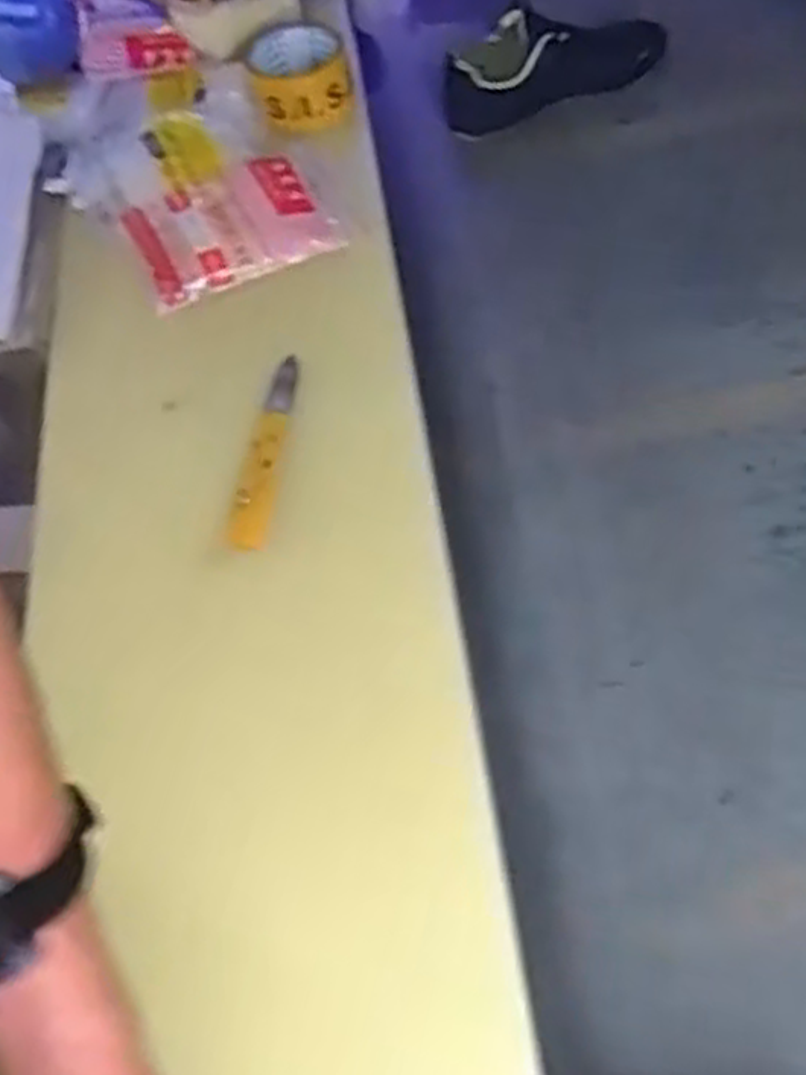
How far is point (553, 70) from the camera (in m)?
1.03
